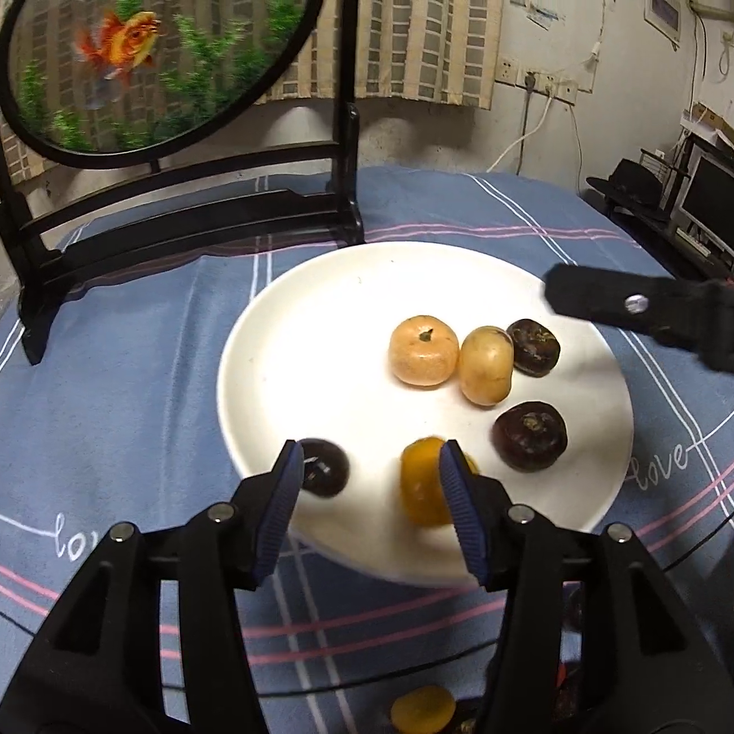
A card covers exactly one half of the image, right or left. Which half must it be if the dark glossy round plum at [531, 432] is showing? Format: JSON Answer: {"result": "left"}
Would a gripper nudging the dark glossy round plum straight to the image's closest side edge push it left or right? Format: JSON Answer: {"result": "right"}
